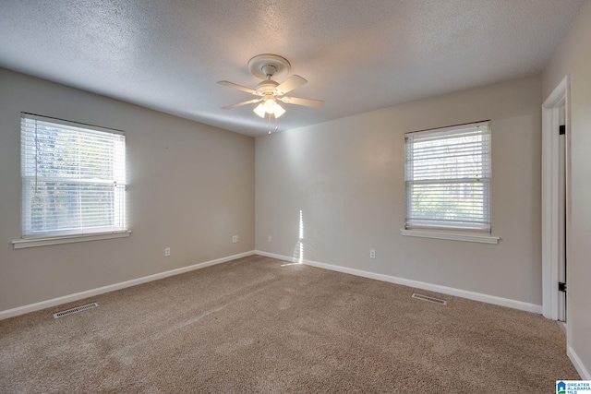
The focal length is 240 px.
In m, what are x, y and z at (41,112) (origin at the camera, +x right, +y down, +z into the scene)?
(-2.76, -0.92, 2.65)

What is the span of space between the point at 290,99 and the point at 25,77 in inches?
111

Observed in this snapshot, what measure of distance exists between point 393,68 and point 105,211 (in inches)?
149

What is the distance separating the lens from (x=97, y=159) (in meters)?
3.06

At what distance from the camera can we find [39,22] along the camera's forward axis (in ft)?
5.79

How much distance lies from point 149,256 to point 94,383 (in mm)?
2128

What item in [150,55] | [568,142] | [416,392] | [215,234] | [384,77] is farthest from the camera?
[215,234]

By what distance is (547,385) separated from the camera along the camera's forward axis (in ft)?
5.18

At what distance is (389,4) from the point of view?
160cm

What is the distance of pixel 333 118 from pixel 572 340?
3.46 metres

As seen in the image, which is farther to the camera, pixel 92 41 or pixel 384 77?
pixel 384 77

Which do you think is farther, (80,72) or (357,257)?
(357,257)

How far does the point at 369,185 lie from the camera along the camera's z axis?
365cm

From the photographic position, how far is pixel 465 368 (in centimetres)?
174

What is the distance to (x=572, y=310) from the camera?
5.87ft

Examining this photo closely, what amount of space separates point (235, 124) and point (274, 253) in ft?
8.36

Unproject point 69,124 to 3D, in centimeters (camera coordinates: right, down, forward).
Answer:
(-263, -85, 284)

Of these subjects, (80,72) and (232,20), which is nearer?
(232,20)

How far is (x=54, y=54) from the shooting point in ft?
7.14

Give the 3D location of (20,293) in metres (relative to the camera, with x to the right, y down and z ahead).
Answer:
(-2.85, 1.01, 2.53)

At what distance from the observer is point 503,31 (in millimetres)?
1869

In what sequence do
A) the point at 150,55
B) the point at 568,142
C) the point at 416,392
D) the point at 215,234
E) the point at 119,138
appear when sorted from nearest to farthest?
the point at 416,392
the point at 568,142
the point at 150,55
the point at 119,138
the point at 215,234

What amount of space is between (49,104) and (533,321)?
5515mm
